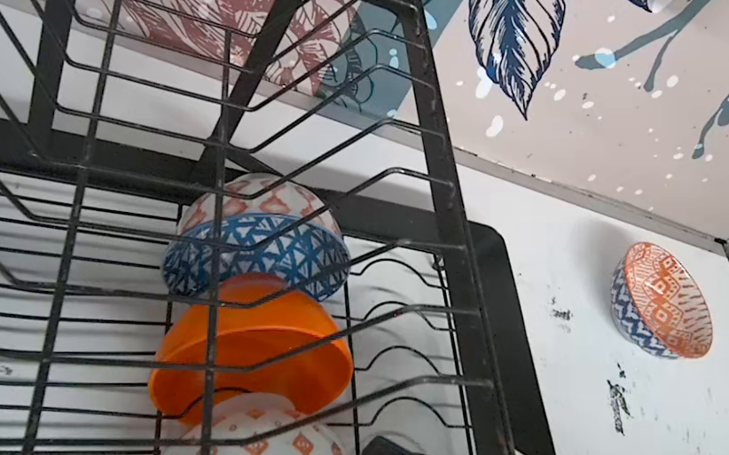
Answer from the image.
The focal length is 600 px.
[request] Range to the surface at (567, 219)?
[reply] Its depth is about 670 mm.
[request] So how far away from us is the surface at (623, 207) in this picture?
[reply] Depth: 760 mm.
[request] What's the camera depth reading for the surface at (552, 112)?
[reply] Estimated at 643 mm.
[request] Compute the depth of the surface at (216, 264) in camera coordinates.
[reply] I'd say 285 mm.
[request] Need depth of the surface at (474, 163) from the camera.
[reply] Around 659 mm.
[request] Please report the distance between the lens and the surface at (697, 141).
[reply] Its depth is about 679 mm.
